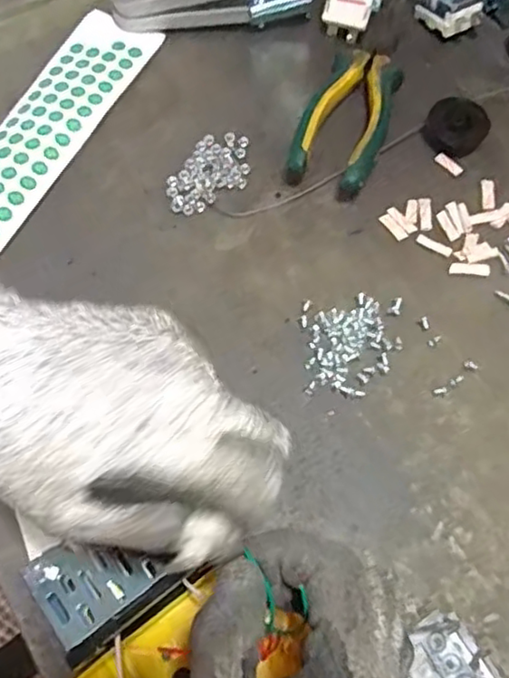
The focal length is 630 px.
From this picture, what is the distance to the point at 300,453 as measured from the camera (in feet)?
1.08

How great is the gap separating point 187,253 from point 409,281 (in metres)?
0.13

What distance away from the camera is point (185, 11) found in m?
0.44

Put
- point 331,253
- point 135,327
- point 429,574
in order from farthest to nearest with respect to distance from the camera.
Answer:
1. point 331,253
2. point 429,574
3. point 135,327

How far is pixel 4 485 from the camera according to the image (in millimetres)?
209

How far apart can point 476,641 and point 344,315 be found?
0.18 metres

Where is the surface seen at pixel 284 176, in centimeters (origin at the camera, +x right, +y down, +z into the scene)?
(1.9, -10.1, 40.1)

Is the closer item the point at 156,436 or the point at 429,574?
the point at 156,436

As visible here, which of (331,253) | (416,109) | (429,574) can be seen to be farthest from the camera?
(416,109)

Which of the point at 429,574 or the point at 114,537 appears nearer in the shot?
the point at 114,537

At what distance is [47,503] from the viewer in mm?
204

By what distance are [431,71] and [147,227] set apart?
0.23 meters

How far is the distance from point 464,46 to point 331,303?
0.758ft

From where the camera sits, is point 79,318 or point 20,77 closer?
point 79,318

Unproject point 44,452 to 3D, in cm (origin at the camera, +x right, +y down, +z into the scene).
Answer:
(-6.7, 3.6, 20.0)

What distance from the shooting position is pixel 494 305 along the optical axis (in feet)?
1.21

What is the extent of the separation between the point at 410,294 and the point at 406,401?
6.5cm

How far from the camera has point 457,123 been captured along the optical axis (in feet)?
1.35

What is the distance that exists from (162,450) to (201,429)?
1.6cm

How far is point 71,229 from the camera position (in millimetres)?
383

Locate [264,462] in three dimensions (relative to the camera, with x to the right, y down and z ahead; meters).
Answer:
(0.004, 0.042, 0.217)

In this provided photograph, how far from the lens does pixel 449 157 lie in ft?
1.35

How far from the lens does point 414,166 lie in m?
0.41
